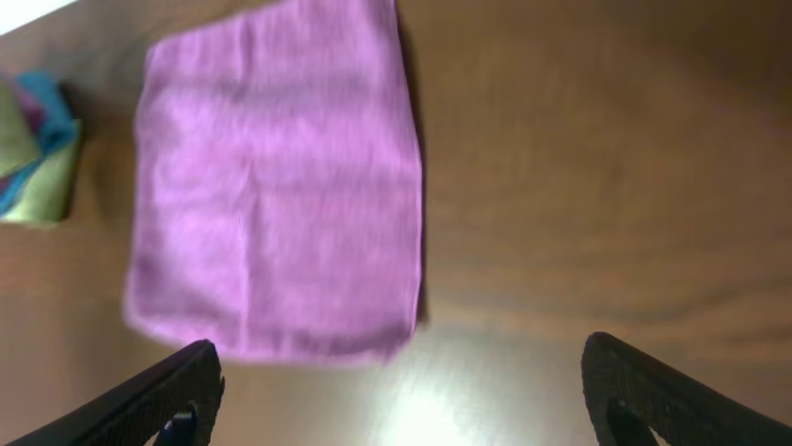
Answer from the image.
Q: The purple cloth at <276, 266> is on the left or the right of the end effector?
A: left
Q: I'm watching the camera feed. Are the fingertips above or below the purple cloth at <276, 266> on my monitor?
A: below
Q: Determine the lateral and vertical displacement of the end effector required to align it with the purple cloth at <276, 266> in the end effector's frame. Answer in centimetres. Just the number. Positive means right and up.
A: -9.6, -9.9
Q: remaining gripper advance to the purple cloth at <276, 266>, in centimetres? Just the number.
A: 21.1
